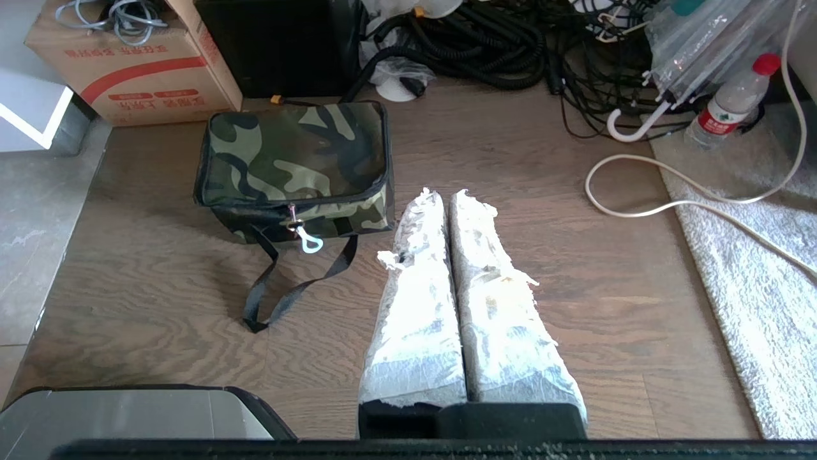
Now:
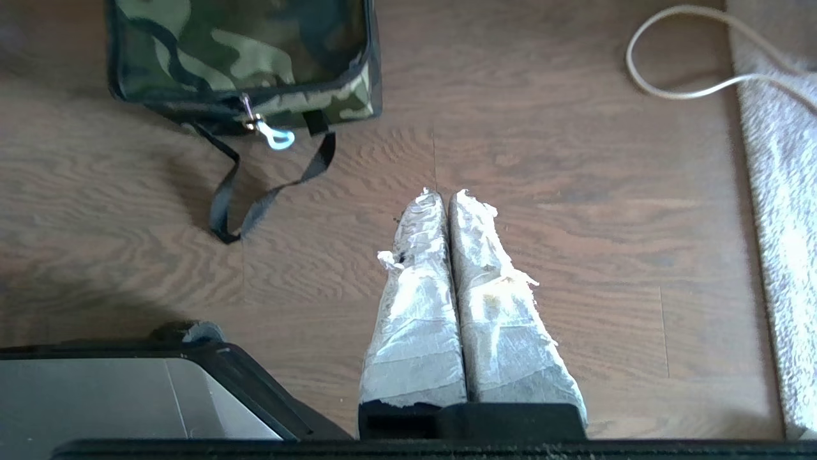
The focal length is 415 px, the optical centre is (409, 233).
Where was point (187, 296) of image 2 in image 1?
[211, 380]
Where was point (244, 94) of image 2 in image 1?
[291, 204]
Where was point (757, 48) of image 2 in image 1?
[685, 182]
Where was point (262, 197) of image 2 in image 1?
[290, 292]
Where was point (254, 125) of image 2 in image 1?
[295, 229]
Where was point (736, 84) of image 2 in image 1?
[674, 207]
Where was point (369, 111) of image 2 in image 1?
[384, 224]
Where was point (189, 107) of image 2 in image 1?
[248, 212]
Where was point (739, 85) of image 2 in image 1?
[676, 208]
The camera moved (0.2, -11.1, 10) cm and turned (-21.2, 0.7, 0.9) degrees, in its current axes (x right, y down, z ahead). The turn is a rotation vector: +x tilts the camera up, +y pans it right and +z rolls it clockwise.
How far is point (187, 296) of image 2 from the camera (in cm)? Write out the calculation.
Same point in image 1: (211, 380)
Lens distortion: small
Corrected for the turn = (211, 380) rotated by (21.2, -0.7, -0.9) degrees = (218, 224)
Parallax in y = 224 - 296 = -72 px
Pixels from centre = 224 - 233 = -9 px
Depth = (focal length · move down - pixels from centre · move ahead) / parallax = (415 · (-11.1) - (-9) · 10) / (-72) = (-4606.5 - (-90)) / (-72) = -4516.5 / (-72) = 62.7 cm
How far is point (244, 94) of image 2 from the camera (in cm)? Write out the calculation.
Same point in image 1: (291, 204)
Lens distortion: small
Corrected for the turn = (291, 204) rotated by (21.2, -0.7, -0.9) degrees = (271, 40)
Parallax in y = 40 - 94 = -54 px
Pixels from centre = 40 - 233 = -193 px
Depth = (focal length · move down - pixels from centre · move ahead) / parallax = (415 · (-11.1) - (-193) · 10) / (-54) = (-4606.5 - (-1930)) / (-54) = -2676.5 / (-54) = 49.6 cm
